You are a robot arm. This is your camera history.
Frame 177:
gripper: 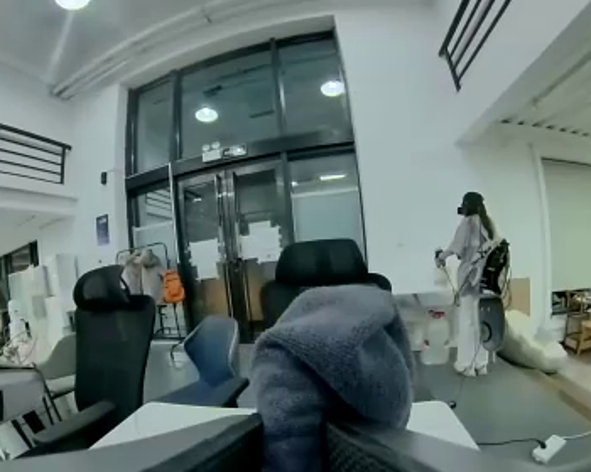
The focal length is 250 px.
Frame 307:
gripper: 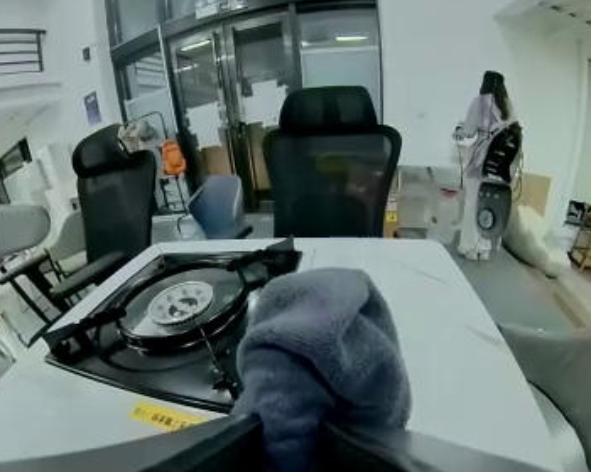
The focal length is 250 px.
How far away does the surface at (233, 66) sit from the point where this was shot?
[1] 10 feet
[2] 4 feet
1
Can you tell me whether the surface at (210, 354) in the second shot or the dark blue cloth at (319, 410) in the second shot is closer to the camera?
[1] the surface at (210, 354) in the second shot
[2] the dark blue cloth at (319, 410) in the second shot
2
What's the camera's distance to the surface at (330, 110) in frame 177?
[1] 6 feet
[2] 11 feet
2
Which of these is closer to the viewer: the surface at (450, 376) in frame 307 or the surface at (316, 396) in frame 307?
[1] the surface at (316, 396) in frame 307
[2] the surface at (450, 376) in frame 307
1
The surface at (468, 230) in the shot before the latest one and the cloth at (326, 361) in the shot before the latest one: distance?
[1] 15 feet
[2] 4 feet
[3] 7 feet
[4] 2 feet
3
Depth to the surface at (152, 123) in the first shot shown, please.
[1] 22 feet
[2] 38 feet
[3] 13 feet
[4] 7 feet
3
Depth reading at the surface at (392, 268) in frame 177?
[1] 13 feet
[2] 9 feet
2
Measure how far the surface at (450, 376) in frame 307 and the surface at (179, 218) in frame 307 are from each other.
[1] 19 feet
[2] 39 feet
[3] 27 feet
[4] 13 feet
4
